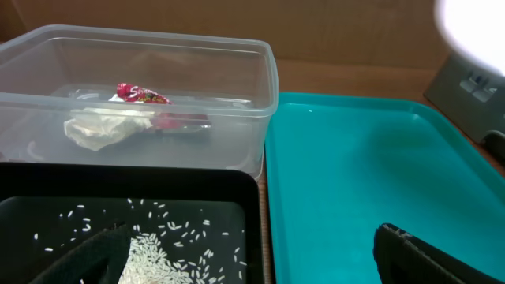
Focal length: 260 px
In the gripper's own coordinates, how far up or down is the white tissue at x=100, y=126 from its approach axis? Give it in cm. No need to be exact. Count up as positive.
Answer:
-3
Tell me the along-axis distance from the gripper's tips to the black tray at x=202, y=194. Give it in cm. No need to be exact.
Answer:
15
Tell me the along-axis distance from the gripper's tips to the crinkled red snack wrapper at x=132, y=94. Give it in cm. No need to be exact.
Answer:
26
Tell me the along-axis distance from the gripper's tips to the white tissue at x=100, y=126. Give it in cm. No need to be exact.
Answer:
17
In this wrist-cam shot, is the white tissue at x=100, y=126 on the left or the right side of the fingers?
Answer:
left
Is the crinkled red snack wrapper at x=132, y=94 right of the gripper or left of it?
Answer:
left
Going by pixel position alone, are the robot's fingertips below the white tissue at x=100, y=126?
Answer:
yes
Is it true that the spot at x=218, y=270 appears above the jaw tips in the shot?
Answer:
no
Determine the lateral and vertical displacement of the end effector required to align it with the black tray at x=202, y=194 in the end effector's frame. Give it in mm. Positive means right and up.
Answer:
-53, -95
